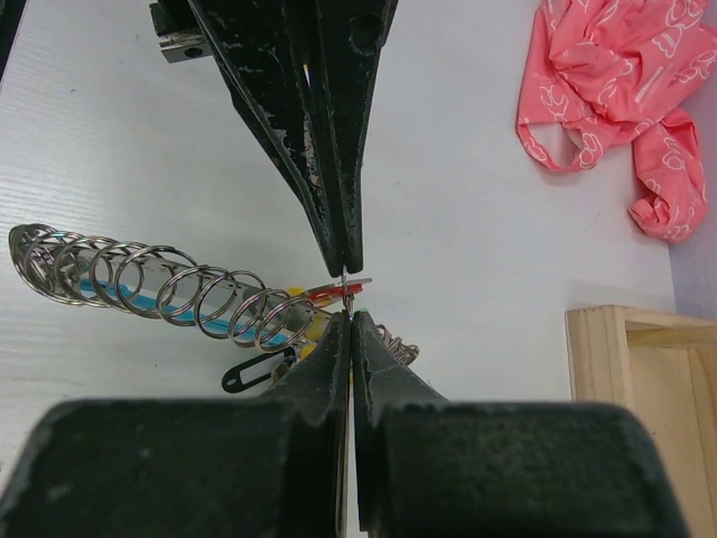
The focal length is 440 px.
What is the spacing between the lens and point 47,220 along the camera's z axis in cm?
24.1

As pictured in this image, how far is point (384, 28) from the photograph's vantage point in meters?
0.10

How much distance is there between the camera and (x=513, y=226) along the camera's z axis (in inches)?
16.88

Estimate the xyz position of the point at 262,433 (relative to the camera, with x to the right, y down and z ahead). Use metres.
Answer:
(-0.007, 0.012, 0.032)

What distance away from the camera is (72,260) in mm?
131

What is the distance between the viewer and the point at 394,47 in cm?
39.8

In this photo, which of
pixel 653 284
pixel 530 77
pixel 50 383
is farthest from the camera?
pixel 653 284

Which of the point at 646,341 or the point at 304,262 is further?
the point at 646,341

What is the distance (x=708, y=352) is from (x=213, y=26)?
0.64 meters

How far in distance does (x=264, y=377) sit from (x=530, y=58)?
45.4 cm

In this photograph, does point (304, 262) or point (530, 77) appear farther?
point (530, 77)

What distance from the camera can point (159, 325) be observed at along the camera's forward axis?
0.26 metres

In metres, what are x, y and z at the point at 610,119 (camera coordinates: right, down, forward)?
(0.300, -0.180, 0.515)

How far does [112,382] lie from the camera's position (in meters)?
0.24

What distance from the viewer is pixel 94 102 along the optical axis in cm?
26.5

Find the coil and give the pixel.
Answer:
[168, 289]

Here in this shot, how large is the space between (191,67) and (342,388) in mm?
292

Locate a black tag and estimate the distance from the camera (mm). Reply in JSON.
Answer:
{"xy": [251, 373], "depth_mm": 276}

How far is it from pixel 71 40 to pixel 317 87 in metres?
0.25
